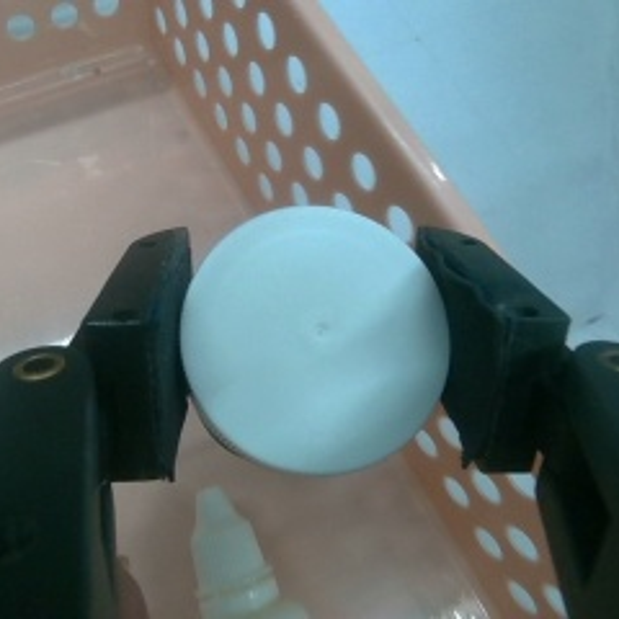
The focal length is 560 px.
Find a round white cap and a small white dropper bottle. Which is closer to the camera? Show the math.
Round white cap: pixel (315, 339), depth ≈ 9.0 cm
Small white dropper bottle: pixel (233, 548), depth ≈ 13.5 cm
Compare the depths: 9.0 < 13.5
Answer: round white cap
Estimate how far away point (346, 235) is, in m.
0.095
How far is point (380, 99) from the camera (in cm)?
11.5
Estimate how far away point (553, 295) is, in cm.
20.0
